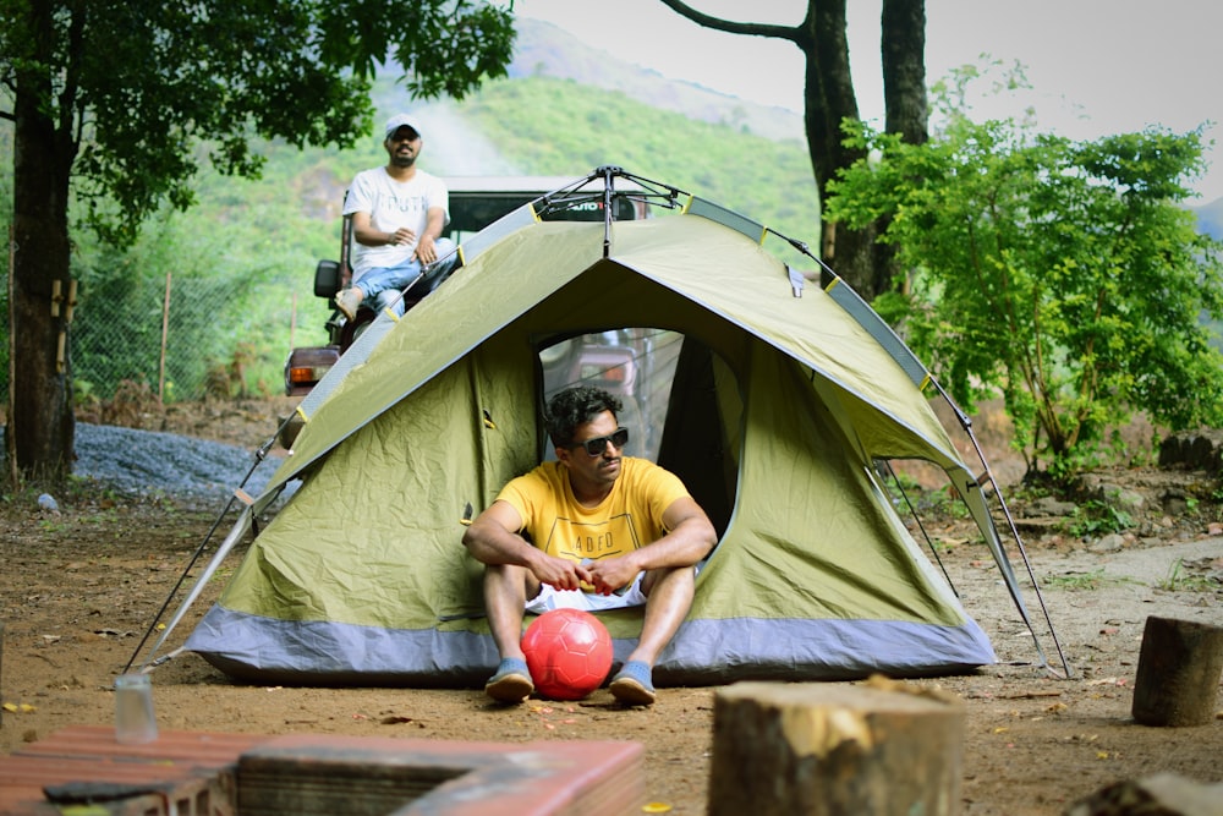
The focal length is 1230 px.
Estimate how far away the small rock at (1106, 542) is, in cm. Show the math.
Opposite edges: (1088, 546), (1125, 541)
Actual size: about 22.7 cm
Apparent size = sqrt((1125 - 1088)^2 + (546 - 541)^2) = 37 px
Depth = focal length * actual size / apparent size = 1230 * 22.7 / 37 = 754.6 cm
